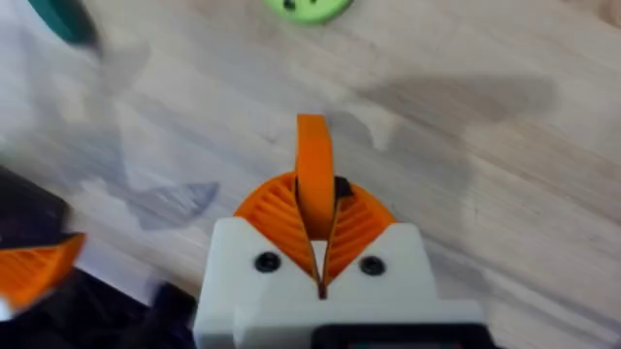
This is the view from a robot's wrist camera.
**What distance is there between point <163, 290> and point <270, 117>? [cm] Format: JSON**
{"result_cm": 22.8}

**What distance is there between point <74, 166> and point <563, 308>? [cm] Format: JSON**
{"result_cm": 51.3}

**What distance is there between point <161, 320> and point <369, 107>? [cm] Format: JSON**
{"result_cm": 30.1}

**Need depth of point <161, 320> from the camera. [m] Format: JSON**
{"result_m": 0.367}

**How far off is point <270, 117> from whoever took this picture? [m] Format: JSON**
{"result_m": 0.339}

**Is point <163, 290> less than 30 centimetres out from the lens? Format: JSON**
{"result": false}

